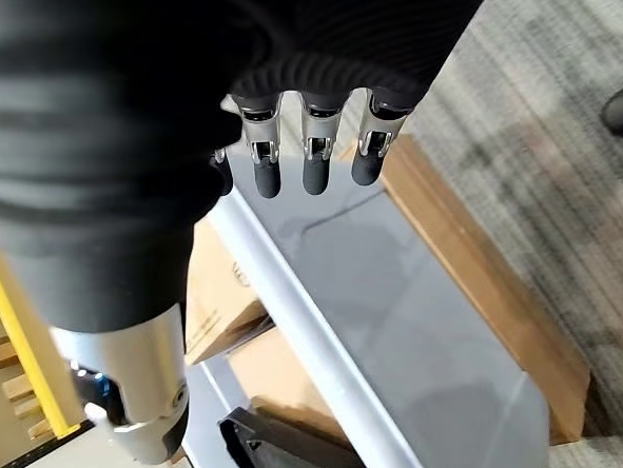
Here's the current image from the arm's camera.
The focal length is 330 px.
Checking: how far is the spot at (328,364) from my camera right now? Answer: Approx. 21.7 cm.
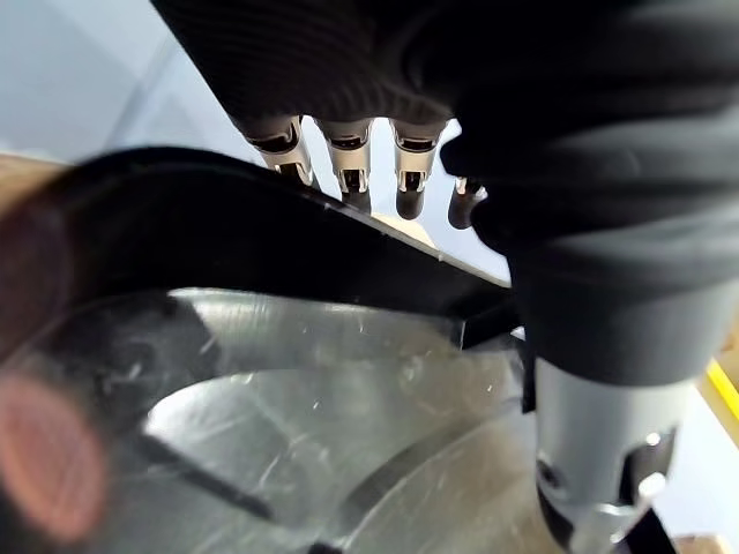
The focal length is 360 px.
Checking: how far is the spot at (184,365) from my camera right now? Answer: Approx. 10.6 cm.
